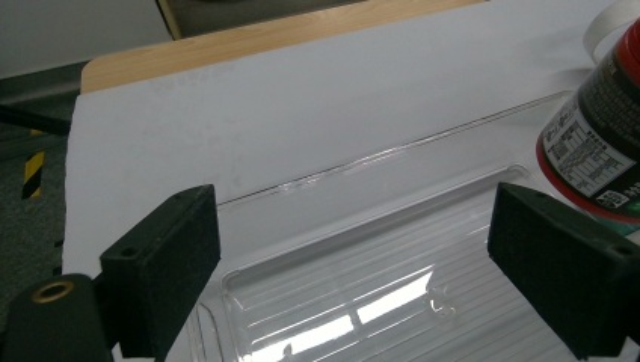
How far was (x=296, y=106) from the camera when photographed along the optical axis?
31.4 centimetres

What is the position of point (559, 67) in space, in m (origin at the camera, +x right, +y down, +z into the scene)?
(0.255, -0.122, 0.348)

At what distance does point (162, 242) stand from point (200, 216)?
0.016m

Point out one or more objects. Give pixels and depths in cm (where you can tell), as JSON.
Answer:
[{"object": "candy tub", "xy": [596, 144], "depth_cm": 13.3}, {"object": "clear tray", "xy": [363, 302]}]

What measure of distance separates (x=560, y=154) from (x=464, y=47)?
26.2cm

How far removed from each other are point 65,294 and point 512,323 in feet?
0.738

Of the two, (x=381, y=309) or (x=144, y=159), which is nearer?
(x=381, y=309)

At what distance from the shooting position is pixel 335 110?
1.018 ft

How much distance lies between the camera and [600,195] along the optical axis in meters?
0.142

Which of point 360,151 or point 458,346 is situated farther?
point 360,151

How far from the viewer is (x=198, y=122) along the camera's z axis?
0.991 ft

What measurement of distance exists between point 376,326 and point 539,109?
0.260 m

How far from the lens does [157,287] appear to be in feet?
0.222

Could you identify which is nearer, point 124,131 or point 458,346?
point 458,346

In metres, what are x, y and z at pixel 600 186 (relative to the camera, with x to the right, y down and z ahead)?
(0.120, 0.002, 0.140)

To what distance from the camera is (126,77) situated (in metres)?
0.367

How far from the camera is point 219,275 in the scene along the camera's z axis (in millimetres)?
218

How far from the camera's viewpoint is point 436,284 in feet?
0.699
